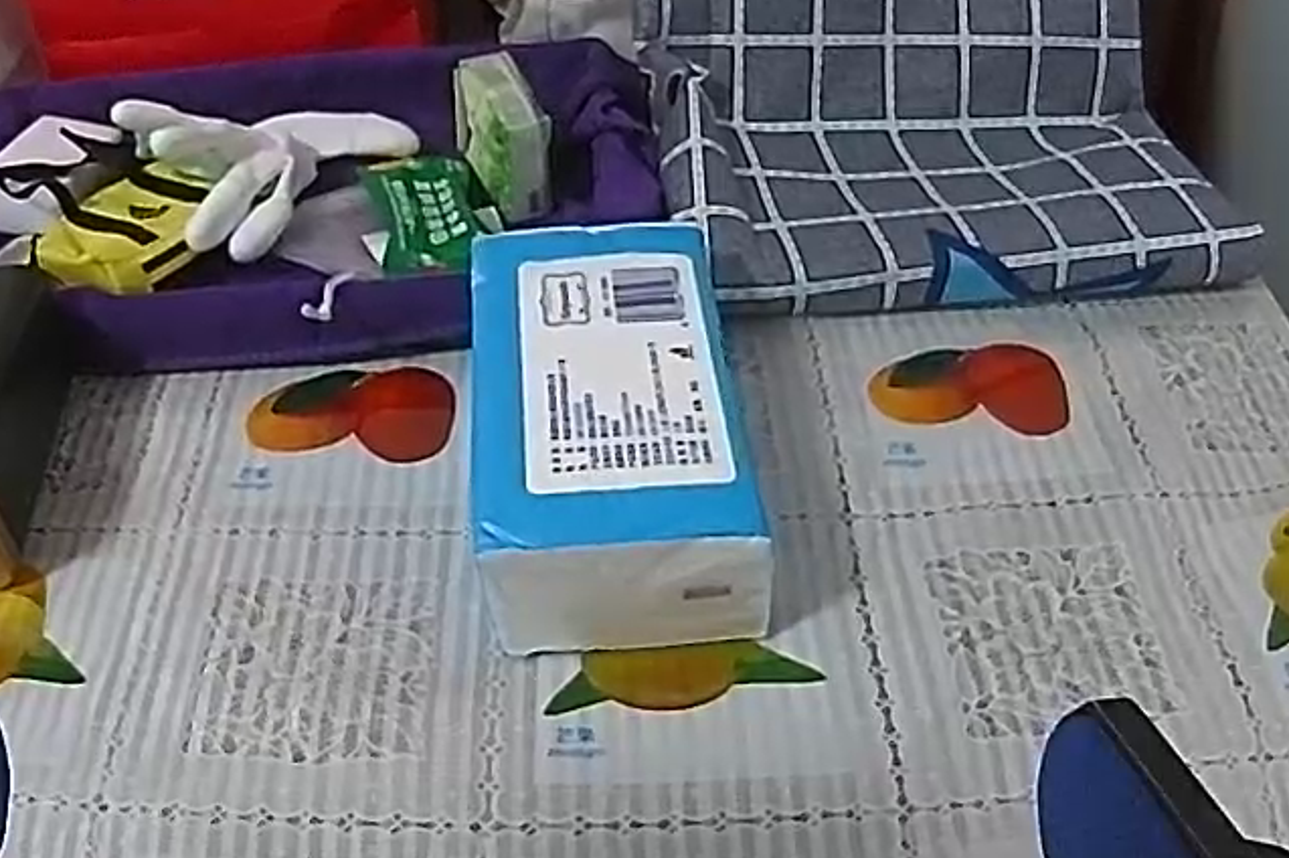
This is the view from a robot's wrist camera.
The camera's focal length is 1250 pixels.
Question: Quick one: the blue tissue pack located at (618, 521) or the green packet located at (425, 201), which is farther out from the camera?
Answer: The green packet.

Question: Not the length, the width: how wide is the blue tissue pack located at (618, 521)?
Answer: 8.7 cm.

